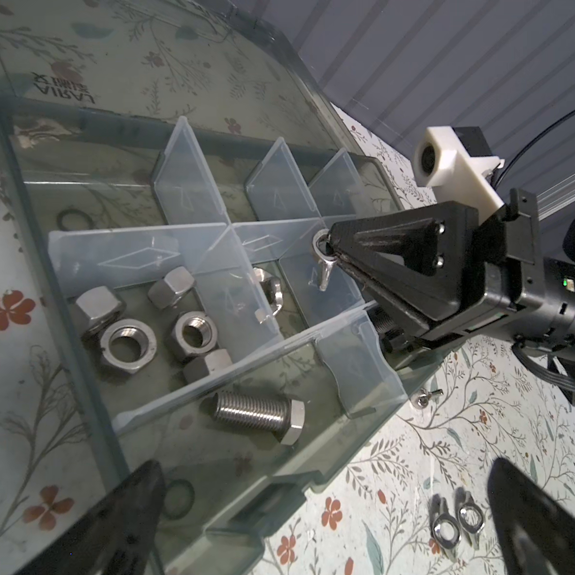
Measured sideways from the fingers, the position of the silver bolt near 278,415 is 2.6 cm left.
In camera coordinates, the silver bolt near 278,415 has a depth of 18.2 cm.
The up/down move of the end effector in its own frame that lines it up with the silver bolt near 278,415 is 5.2 cm down.
